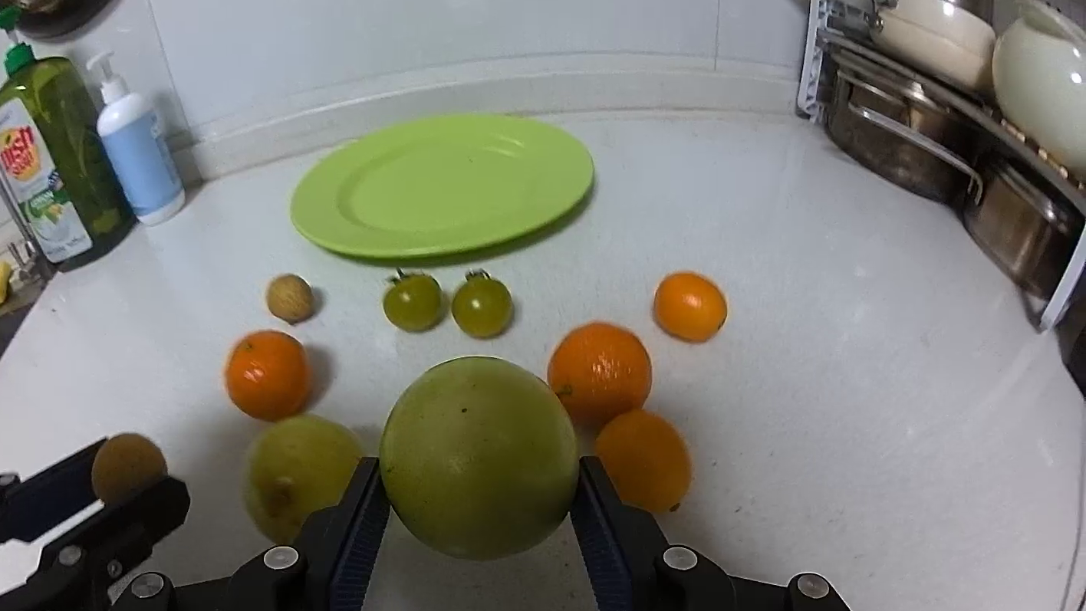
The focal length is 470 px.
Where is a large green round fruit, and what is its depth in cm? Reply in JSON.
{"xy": [478, 454], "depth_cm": 9.1}
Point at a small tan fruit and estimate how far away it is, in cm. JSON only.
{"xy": [291, 299], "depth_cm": 24.0}
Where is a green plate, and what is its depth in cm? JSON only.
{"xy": [462, 181], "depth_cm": 33.9}
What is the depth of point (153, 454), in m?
0.119
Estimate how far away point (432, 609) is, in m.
0.142
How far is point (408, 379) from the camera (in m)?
0.216
